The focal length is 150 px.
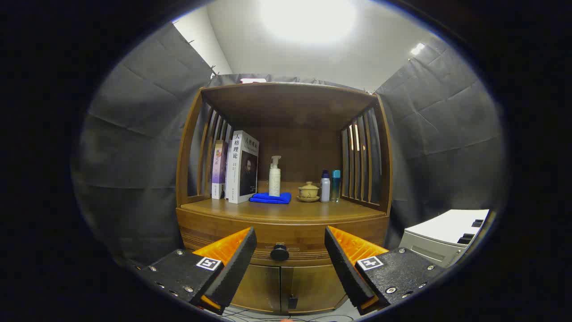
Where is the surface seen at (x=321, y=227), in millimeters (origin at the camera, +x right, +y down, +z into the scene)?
(70, 151, 289)

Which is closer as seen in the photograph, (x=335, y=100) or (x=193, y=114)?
(x=193, y=114)

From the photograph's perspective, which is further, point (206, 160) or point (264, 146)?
point (264, 146)

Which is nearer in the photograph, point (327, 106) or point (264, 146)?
point (327, 106)

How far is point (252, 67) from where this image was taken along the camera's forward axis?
1.559m

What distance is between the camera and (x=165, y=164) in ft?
2.260

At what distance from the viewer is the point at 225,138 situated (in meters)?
0.574

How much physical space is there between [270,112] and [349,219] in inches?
18.75

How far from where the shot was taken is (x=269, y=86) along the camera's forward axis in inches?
13.16

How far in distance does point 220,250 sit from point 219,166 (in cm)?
43.9

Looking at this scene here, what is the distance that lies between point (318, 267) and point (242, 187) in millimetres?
365

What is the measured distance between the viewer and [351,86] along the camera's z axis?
1.342 metres

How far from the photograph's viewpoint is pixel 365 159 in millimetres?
456

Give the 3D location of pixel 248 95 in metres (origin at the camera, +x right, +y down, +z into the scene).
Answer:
(-0.123, -0.245, 0.380)

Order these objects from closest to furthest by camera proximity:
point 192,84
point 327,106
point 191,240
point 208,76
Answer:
point 191,240 → point 327,106 → point 192,84 → point 208,76

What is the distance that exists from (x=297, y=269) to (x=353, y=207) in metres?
0.276

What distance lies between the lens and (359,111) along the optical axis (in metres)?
0.442

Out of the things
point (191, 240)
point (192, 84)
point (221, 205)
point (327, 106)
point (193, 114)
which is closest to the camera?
point (191, 240)

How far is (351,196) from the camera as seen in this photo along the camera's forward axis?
1.782 feet

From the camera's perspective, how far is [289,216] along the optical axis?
0.337 meters

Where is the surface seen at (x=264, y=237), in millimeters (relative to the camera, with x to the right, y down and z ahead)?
(-55, 178, 283)

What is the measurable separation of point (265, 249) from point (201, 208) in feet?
0.674

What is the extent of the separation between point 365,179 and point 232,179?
439 millimetres
